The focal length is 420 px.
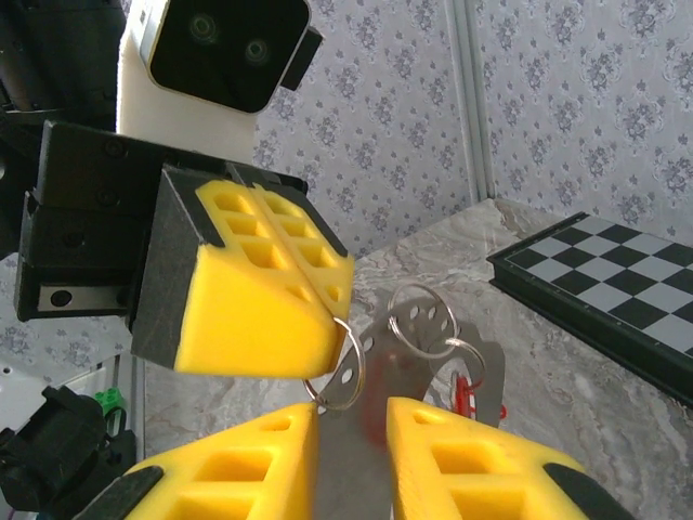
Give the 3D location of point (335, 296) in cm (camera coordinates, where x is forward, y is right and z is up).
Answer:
(11.5, -0.3, -1.0)

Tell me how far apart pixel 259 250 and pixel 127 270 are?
62mm

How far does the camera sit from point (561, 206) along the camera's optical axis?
0.742m

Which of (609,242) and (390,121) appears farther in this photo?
(390,121)

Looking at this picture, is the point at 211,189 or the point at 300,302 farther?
the point at 211,189

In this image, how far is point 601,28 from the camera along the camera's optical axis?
559 mm

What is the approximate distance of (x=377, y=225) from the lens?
84.2 cm

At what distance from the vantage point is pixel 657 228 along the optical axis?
0.598 meters

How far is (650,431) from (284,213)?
0.406 metres

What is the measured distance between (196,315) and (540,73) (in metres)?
0.736

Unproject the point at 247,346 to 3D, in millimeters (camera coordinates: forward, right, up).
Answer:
(102, -24, -21)

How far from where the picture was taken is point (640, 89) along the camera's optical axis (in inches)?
21.50

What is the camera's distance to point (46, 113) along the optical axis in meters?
0.173

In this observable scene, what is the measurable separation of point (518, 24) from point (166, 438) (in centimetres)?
79.1

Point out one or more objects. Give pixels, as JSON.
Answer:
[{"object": "grey plate", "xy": [433, 363]}, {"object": "red key", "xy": [465, 395]}, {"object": "keyring", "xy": [338, 375]}]

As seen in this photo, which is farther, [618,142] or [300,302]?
[618,142]

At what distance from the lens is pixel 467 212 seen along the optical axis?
826 mm

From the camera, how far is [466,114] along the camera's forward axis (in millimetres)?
827
